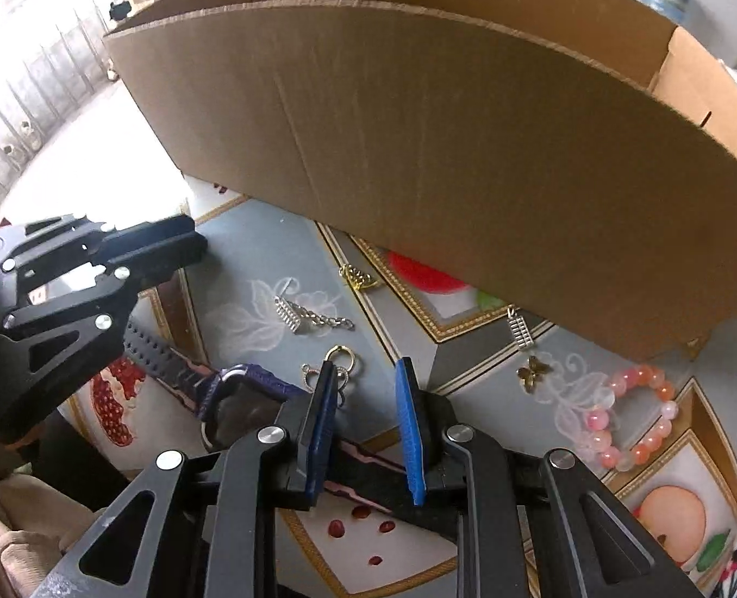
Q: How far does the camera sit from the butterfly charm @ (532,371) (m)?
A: 0.148
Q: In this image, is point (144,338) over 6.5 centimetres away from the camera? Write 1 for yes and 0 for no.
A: 1
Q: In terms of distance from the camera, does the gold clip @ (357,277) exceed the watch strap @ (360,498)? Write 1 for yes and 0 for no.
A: 1
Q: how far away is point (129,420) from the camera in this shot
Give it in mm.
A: 148
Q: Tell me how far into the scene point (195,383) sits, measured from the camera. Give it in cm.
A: 14.2
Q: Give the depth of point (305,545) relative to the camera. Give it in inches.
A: 4.8
